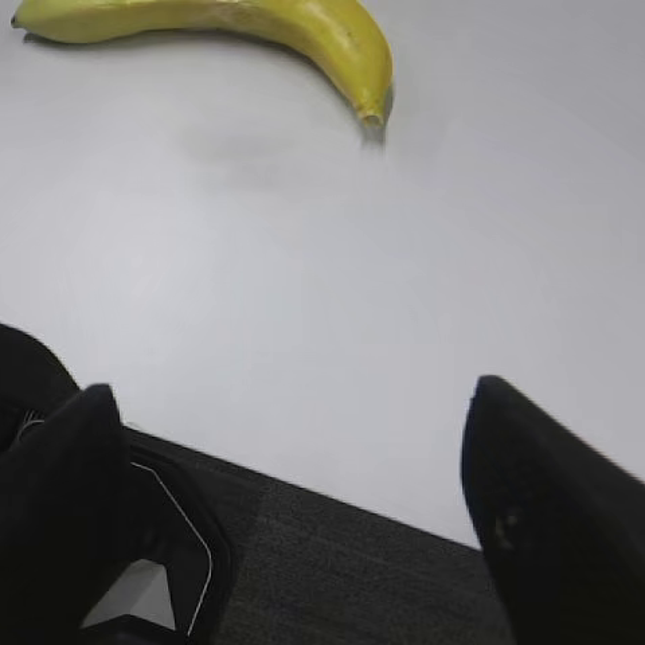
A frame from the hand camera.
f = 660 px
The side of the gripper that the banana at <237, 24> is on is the left.
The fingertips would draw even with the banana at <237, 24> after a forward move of 0.27 m.
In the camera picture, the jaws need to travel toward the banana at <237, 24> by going up.
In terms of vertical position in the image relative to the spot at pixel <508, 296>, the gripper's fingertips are further down.
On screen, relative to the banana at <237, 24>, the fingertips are lower.
